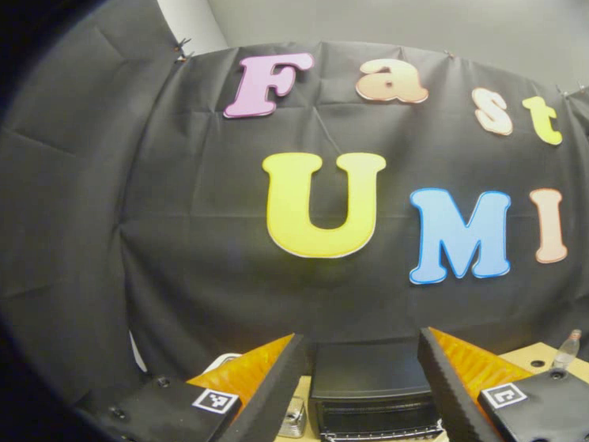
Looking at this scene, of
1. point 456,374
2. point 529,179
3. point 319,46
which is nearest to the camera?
point 456,374

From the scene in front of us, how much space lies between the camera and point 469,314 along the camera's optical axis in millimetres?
575

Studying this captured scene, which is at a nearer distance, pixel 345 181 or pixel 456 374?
pixel 456 374

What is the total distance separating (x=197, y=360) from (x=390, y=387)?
0.674m

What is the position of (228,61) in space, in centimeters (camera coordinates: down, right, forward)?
(-72.4, -32.1, 81.8)

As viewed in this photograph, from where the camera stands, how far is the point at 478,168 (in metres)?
0.640

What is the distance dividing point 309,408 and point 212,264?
0.500 metres

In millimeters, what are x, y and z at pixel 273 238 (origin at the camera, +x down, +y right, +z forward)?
(53, -59, 686)

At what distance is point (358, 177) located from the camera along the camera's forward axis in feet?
2.270

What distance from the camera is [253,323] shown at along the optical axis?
2.222 ft

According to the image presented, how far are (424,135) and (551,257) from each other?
689mm

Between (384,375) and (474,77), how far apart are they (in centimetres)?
119.7

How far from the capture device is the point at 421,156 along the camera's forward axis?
677 mm

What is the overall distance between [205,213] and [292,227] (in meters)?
0.269

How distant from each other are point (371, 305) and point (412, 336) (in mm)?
171

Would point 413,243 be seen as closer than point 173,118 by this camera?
Yes

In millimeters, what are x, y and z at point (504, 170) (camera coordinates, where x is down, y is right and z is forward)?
(-205, 697, 621)

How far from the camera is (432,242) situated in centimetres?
62.9

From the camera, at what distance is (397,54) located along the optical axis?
0.750 m

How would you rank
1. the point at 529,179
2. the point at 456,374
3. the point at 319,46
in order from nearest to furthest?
the point at 456,374 → the point at 529,179 → the point at 319,46

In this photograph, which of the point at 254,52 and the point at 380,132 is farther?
the point at 254,52

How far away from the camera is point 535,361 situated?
39.3cm

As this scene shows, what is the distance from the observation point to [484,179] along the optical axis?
63.3 cm
